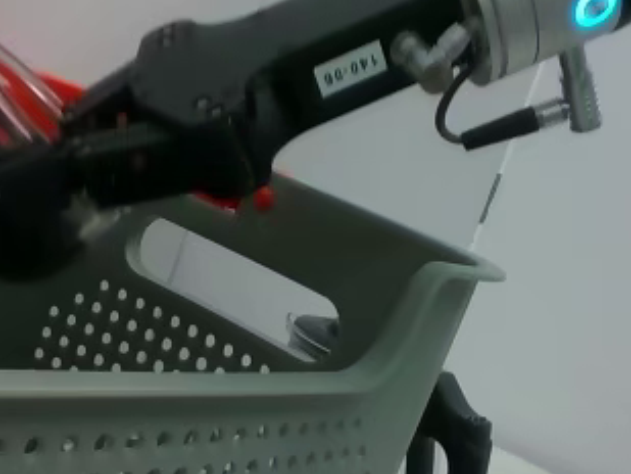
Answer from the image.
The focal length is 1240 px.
the depth at the spot at (266, 368) (centimeters)?
approx. 48.7 cm
the depth at the spot at (235, 299) (centimeters)?
approx. 76.2 cm
the depth at the spot at (270, 458) (centimeters)?
approx. 33.7 cm
the depth at the spot at (131, 434) (centimeters)?
approx. 28.4 cm
the depth at the spot at (382, 470) (centimeters)?
approx. 40.4 cm
the depth at the spot at (625, 456) (centimeters)?
approx. 96.6 cm
